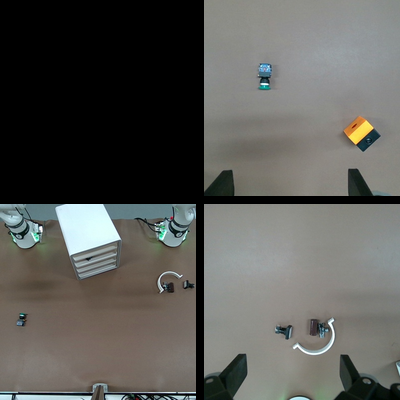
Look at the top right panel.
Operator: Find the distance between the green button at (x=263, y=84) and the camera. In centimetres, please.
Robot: Roughly 60.1 cm.
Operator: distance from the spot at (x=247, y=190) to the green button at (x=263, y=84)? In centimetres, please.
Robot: Roughly 37.2 cm.
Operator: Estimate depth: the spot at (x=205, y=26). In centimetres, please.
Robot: Roughly 61.4 cm.
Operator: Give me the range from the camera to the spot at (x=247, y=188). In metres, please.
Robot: Roughly 0.661 m.
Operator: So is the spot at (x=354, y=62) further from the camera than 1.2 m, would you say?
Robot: No.
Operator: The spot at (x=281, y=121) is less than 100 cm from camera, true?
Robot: Yes.
